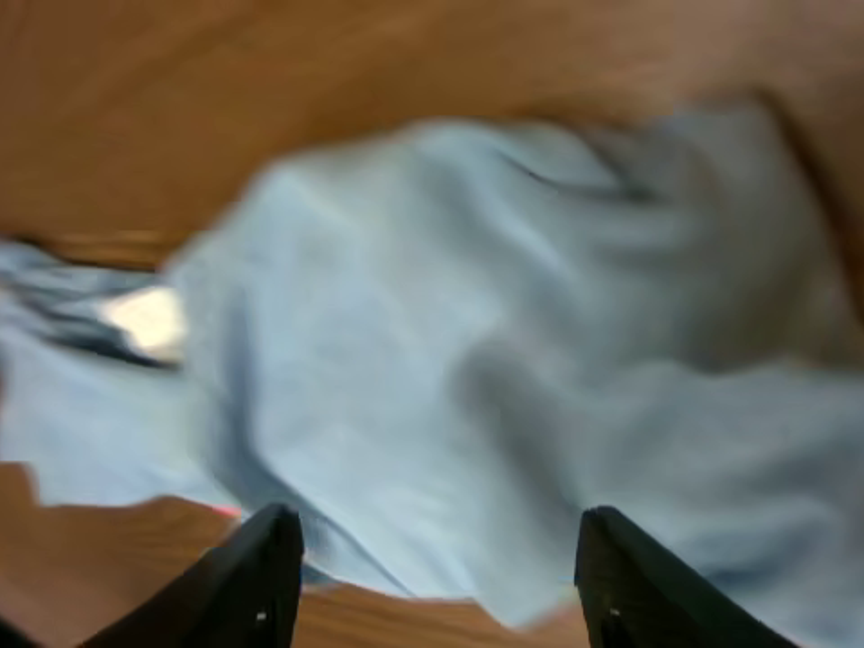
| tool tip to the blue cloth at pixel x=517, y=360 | 0.073 m |
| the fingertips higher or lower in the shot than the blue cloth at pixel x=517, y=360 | lower |
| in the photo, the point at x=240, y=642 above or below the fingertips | below |
